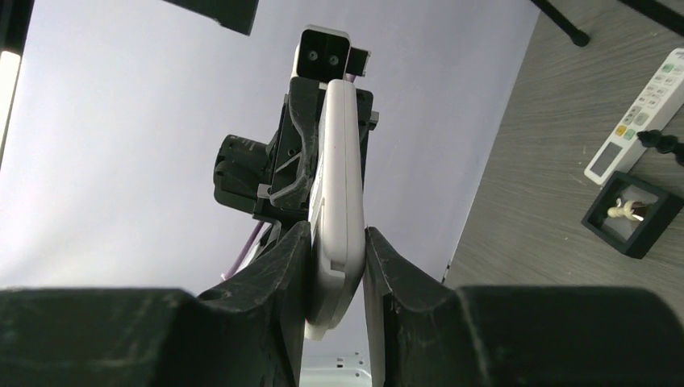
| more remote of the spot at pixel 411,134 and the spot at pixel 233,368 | The spot at pixel 411,134. |
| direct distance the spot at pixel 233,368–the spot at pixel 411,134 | 74.8cm. |
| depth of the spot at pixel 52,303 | 3.3cm. |
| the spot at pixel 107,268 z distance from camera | 74.8cm. |
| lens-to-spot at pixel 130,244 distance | 74.6cm. |
